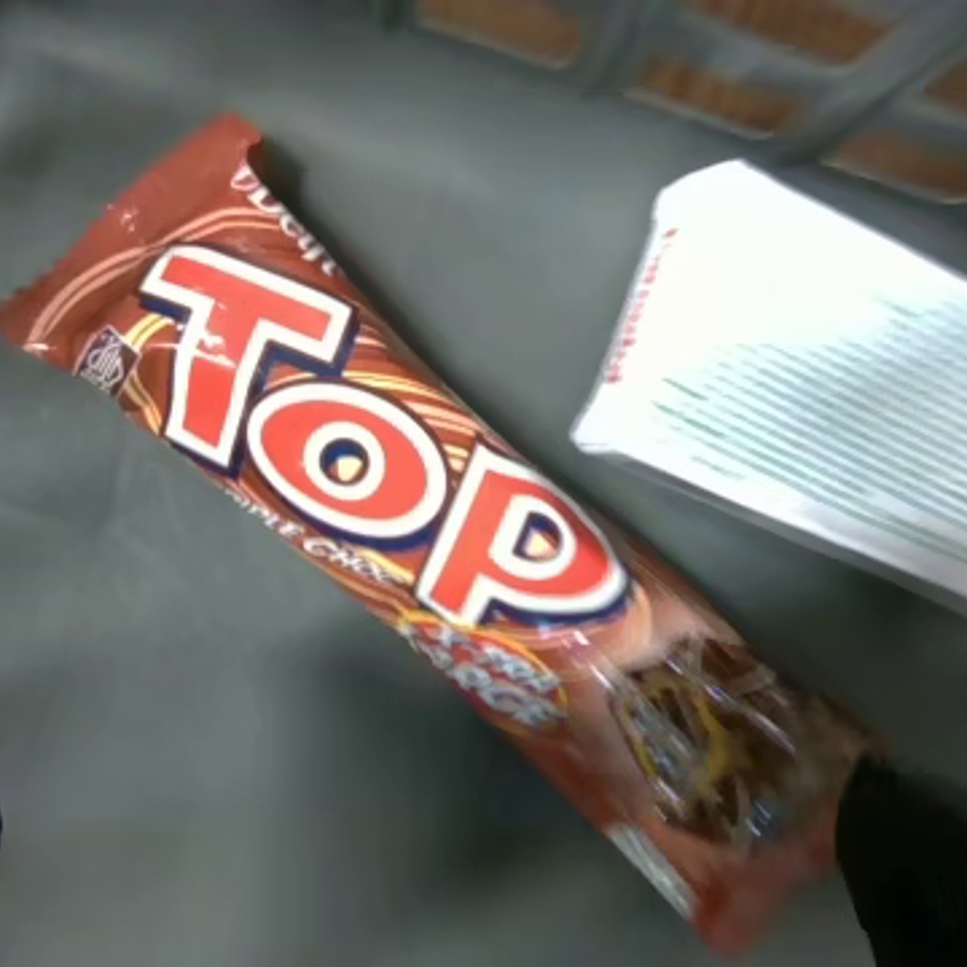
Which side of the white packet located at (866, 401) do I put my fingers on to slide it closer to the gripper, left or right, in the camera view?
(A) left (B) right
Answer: B
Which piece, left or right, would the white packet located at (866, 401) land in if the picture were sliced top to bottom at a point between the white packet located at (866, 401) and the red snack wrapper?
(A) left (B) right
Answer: B
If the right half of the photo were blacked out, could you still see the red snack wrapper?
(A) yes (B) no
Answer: A
